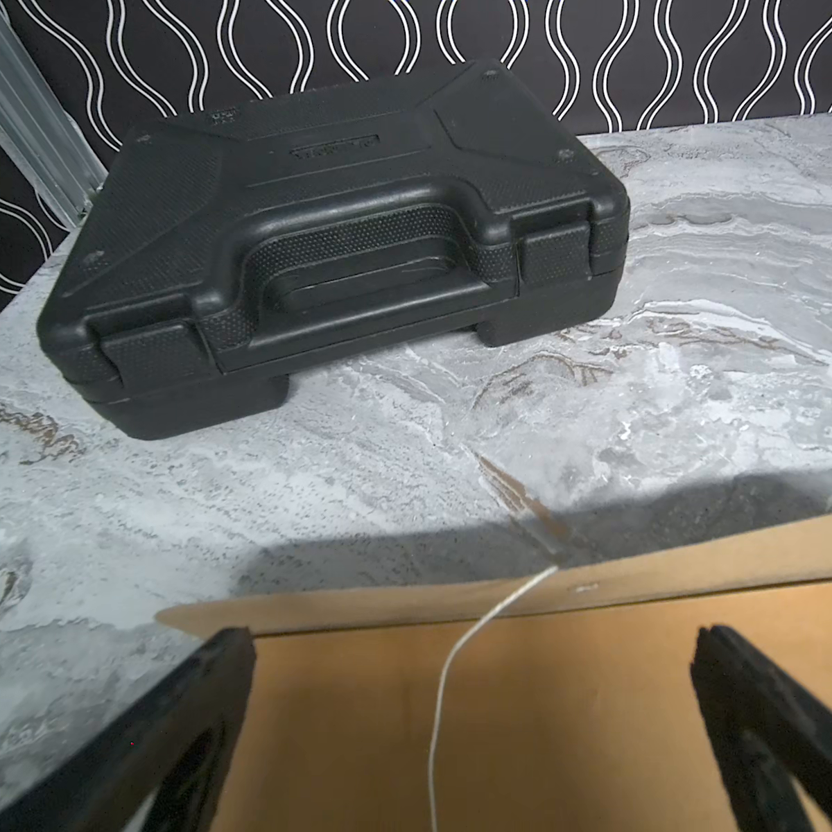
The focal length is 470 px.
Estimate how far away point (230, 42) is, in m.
0.355
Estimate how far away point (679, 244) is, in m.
0.267
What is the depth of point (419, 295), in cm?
18.6
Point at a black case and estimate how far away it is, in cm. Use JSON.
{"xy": [306, 229], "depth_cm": 19.3}
